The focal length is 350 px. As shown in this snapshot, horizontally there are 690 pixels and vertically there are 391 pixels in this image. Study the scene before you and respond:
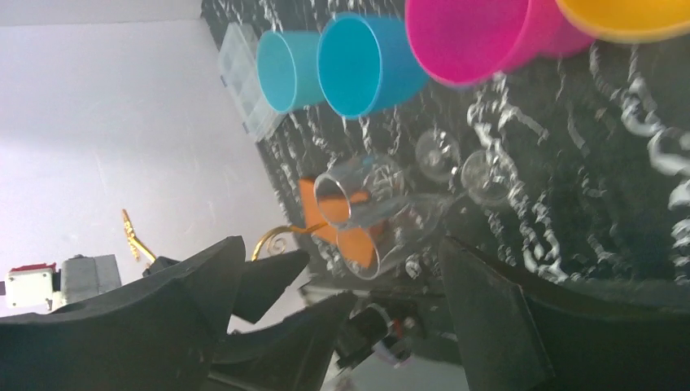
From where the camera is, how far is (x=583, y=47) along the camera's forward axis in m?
0.302

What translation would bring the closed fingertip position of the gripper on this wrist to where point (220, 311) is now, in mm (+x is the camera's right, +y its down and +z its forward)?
(-36, 22, -27)

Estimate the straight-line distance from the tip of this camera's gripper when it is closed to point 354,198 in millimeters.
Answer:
205

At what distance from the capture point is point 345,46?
32.3 centimetres

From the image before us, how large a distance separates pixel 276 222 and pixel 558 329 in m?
0.894

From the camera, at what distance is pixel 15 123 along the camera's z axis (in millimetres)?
666

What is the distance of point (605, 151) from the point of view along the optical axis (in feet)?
1.034

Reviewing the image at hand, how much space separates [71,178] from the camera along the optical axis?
2.298 feet

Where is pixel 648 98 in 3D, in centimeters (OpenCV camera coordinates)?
(24.4, -8.1, 28.1)

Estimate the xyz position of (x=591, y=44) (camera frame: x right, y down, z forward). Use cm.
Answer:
(21.0, -13.2, 29.7)

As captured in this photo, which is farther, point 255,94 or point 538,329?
point 255,94

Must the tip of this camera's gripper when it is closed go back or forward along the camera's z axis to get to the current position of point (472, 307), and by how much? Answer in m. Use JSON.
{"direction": "back", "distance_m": 0.038}

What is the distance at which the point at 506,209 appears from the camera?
1.345 ft

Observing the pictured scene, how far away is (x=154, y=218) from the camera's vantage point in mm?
772

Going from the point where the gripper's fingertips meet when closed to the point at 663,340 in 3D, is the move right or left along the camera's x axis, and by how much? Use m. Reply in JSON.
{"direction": "right", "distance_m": 0.050}

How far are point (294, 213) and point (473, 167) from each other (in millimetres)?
494

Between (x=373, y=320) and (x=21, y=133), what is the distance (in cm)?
75.6

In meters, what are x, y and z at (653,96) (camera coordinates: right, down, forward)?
(0.246, -0.082, 0.278)

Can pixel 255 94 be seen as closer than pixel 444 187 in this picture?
No

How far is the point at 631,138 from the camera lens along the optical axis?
0.298m

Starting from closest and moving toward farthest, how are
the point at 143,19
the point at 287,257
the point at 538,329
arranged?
the point at 538,329, the point at 287,257, the point at 143,19

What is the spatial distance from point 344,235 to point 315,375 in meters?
0.411

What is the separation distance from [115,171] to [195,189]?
0.165 m

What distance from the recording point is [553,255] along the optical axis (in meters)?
0.384

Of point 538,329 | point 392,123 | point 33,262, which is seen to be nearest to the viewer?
point 538,329

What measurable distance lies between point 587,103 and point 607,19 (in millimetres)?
177

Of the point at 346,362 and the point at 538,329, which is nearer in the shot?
the point at 538,329
